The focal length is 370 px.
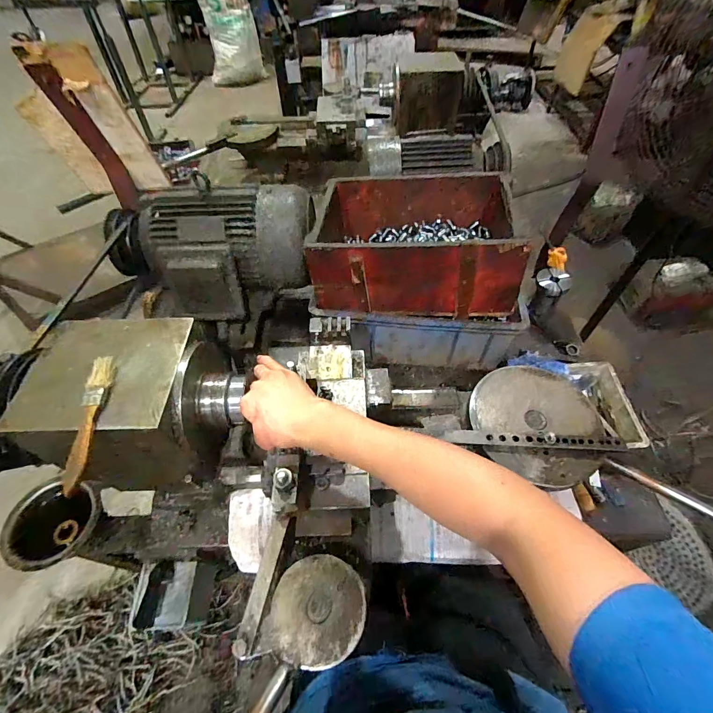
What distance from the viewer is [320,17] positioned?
2165 millimetres

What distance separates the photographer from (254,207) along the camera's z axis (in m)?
0.665

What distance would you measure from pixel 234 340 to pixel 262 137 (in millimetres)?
834

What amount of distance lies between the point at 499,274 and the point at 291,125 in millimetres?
981

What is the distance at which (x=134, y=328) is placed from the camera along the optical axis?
46.7 centimetres

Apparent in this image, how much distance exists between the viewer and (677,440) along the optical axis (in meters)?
1.527

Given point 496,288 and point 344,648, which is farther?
point 496,288

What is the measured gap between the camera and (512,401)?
568 mm

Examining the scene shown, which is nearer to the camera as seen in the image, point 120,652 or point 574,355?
point 574,355

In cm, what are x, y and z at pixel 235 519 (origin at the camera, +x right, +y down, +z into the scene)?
(-19.7, 26.4, 60.2)

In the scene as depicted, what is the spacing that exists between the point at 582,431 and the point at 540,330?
35.5cm

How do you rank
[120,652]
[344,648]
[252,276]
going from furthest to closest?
[120,652] → [252,276] → [344,648]

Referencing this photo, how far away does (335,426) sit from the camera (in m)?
0.375

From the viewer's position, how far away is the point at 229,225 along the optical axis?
26.16 inches

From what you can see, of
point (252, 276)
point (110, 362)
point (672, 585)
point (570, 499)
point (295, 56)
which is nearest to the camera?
point (110, 362)

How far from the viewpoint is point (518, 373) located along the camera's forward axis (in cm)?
59.7

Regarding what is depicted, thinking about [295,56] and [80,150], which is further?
[295,56]

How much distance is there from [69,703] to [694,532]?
75.05 inches

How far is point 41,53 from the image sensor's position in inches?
23.91

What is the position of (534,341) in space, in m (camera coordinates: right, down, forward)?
(0.404, -0.033, 0.845)

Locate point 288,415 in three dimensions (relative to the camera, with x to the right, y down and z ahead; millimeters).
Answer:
(-73, 63, 402)

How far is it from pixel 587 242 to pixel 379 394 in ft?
7.964

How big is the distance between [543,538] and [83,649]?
129.3 centimetres
